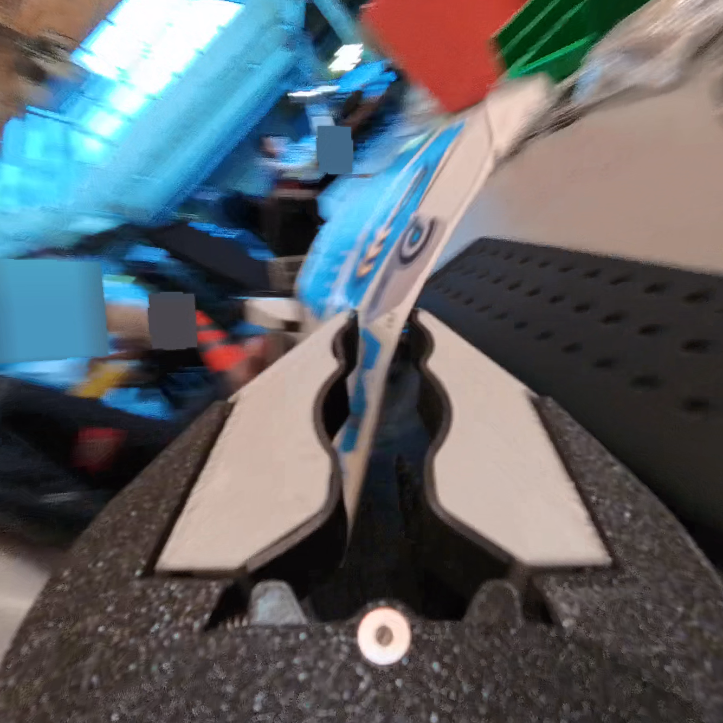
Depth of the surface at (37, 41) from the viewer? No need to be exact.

About 396 cm

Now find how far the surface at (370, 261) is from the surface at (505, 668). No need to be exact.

About 14 cm

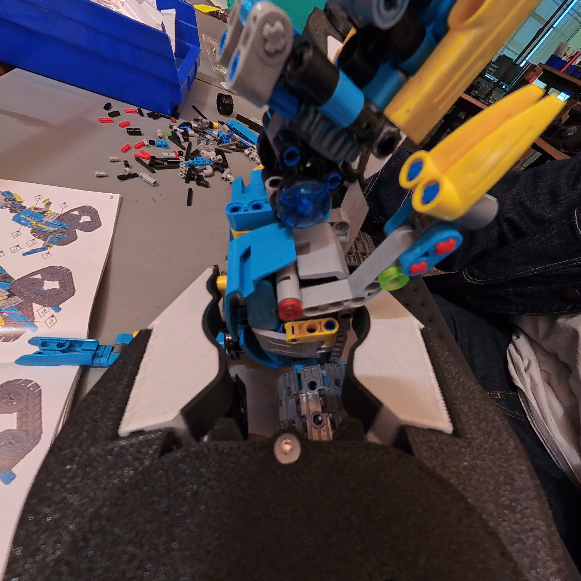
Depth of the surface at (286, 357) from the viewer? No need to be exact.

About 14 cm

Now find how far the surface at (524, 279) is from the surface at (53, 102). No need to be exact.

About 68 cm

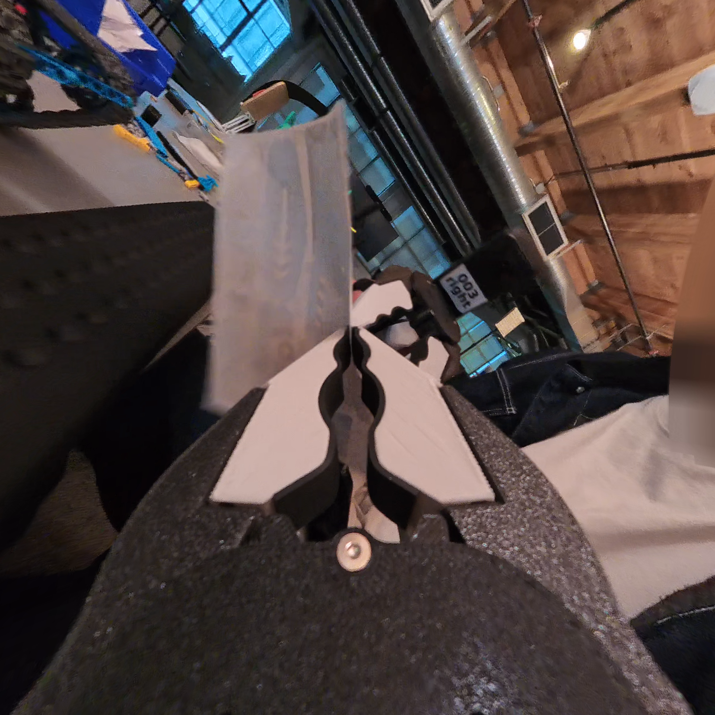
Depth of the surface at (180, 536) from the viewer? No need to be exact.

About 6 cm

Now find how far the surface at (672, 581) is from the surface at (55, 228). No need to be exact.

About 46 cm

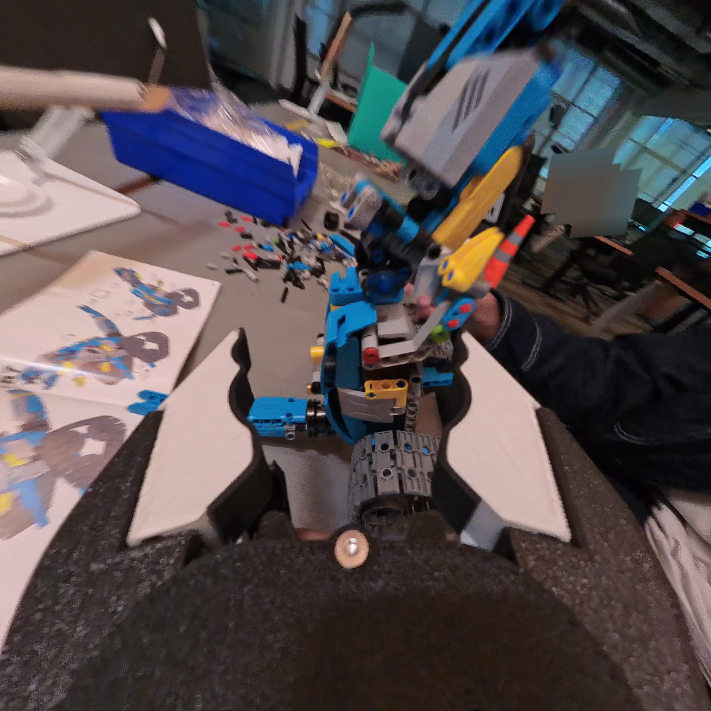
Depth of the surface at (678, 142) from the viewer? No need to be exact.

About 457 cm

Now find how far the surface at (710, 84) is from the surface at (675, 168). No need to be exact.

About 102 cm

